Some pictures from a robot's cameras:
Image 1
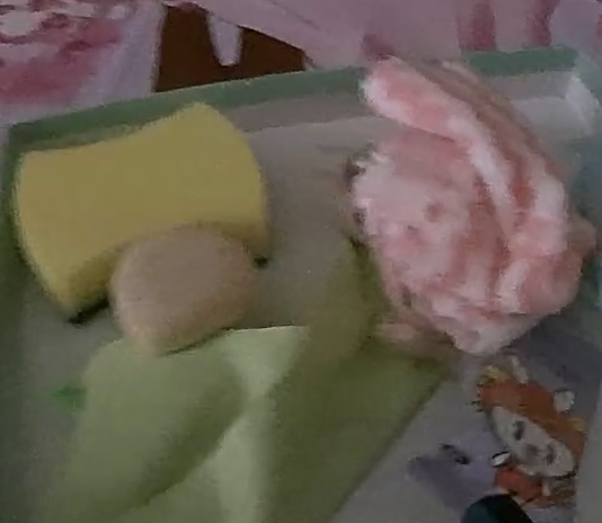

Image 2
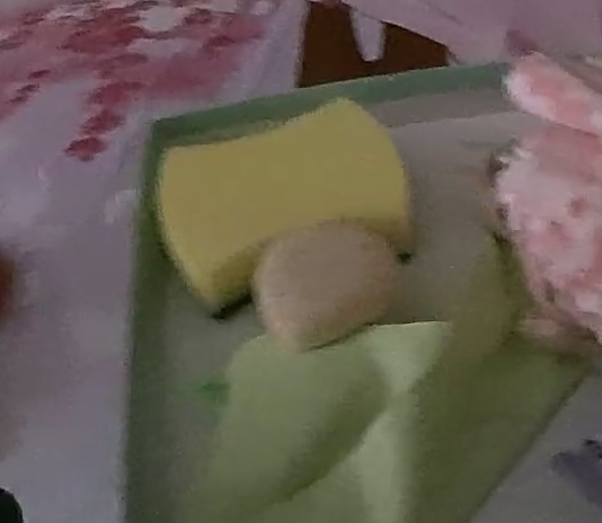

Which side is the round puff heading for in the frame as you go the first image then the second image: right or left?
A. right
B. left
A. right
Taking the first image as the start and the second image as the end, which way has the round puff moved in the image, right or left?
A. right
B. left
A. right
